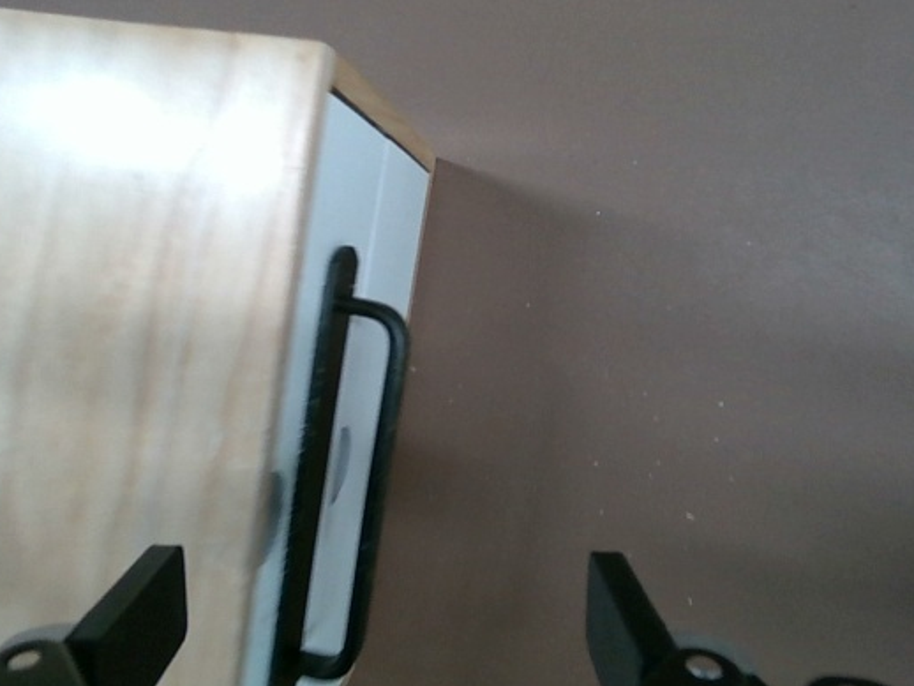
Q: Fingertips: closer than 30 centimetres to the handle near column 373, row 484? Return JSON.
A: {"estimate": true}
